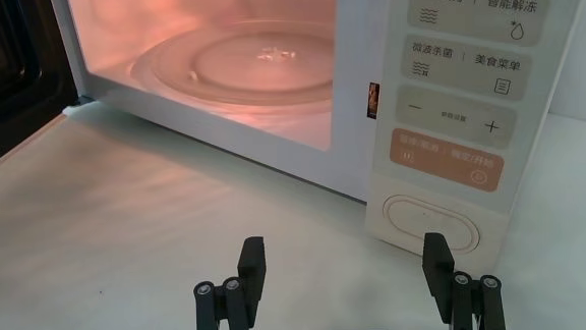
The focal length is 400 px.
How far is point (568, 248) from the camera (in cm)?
28.3
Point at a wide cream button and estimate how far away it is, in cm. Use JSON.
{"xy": [436, 220], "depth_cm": 23.7}
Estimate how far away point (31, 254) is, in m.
0.263
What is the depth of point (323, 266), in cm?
26.2
